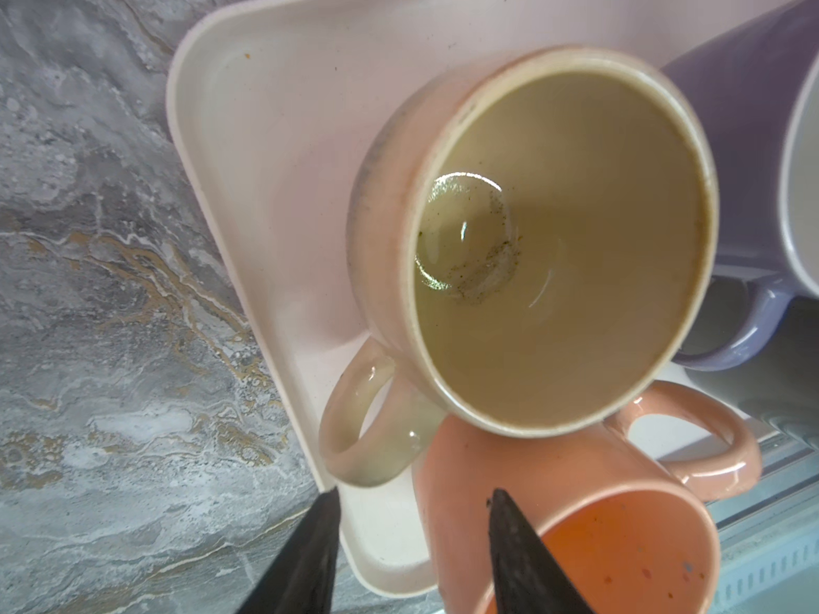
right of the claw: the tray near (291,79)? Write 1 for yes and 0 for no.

0

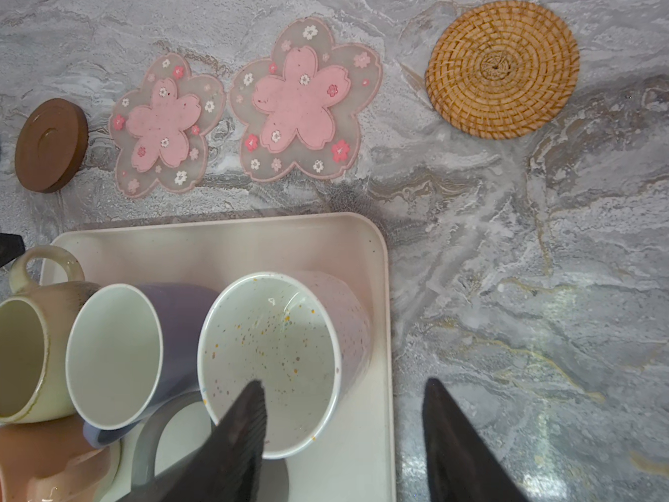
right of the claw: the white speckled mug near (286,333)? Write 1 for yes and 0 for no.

0

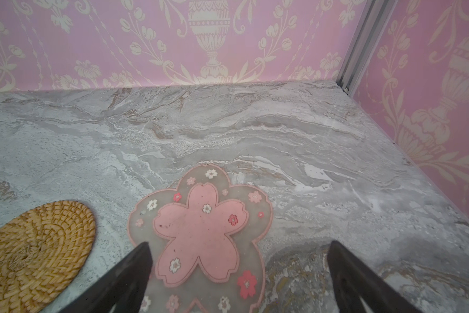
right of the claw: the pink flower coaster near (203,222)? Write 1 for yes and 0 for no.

0

